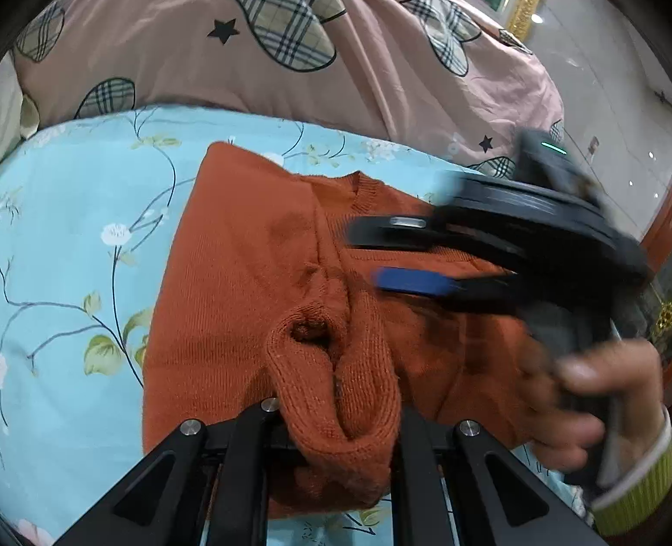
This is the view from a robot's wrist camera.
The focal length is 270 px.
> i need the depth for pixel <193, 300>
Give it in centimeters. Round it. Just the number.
13
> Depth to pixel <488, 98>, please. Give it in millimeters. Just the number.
418
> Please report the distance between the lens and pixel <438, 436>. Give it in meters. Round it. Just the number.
0.07
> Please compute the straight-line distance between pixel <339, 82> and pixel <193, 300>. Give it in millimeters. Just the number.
395
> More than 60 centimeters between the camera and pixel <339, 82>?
No.
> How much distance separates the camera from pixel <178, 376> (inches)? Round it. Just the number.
4
